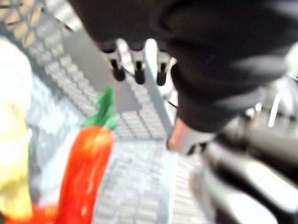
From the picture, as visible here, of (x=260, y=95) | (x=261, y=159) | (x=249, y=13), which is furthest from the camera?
(x=261, y=159)

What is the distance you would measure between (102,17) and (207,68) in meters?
0.05

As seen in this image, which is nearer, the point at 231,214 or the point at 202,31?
the point at 202,31

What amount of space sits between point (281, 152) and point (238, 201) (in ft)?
0.13

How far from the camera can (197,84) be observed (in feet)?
0.20

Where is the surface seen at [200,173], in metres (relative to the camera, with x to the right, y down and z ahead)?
(0.031, 0.037, 0.092)

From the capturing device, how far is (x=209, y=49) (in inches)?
1.90

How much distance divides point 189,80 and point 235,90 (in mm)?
20

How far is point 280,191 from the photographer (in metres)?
0.07

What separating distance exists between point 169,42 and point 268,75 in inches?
1.51

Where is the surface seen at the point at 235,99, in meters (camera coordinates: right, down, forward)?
(0.037, -0.007, 0.063)

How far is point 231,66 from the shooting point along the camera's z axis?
0.163 ft

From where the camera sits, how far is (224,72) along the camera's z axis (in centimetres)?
5.2

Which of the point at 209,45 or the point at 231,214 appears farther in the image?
the point at 231,214

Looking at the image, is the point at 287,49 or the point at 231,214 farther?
the point at 231,214

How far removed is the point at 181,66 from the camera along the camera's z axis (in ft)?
0.20

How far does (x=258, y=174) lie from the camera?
0.253 ft

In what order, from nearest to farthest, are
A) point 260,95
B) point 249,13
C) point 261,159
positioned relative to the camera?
point 249,13, point 260,95, point 261,159

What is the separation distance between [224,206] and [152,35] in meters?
0.10

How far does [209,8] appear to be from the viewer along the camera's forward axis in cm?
4.0

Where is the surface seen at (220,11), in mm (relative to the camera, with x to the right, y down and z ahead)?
(19, -29, 40)

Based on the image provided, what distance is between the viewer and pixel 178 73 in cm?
6.7
